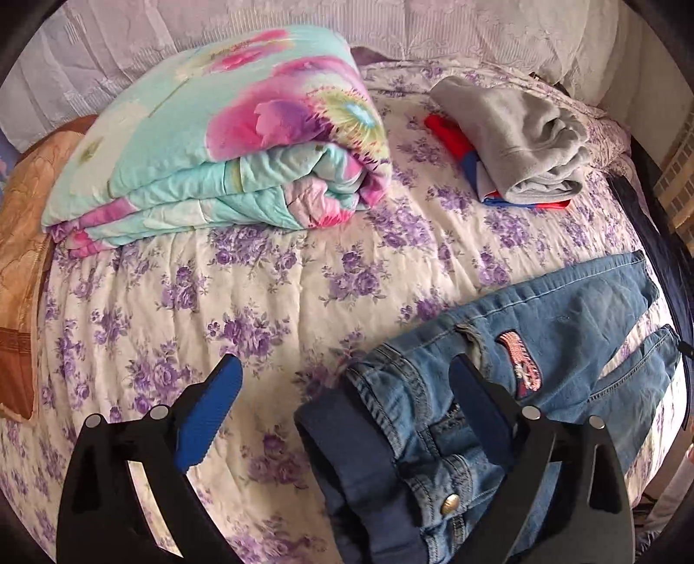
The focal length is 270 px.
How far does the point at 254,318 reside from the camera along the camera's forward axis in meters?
0.207

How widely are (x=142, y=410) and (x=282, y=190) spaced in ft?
0.753

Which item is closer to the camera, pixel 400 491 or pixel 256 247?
pixel 400 491

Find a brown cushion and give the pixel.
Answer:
(22, 243)

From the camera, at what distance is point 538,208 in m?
0.317

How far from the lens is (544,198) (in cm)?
29.3

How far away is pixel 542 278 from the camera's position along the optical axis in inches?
9.05

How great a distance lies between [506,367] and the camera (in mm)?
169

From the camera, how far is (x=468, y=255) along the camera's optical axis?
0.260 metres

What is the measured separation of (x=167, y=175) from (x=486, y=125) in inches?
14.05

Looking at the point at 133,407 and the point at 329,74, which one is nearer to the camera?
the point at 133,407

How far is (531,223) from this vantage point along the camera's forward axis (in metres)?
0.297

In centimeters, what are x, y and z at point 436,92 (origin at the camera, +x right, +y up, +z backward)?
(14.4, 30.3, -32.3)

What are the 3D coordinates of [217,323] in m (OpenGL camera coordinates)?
(-0.105, -0.032, -0.201)

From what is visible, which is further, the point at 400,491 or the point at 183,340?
the point at 183,340

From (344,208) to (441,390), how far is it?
17.4cm

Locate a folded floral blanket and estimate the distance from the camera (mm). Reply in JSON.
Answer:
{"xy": [226, 143], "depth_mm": 180}

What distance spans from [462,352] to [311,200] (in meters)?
0.175

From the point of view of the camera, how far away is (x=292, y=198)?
0.741 feet
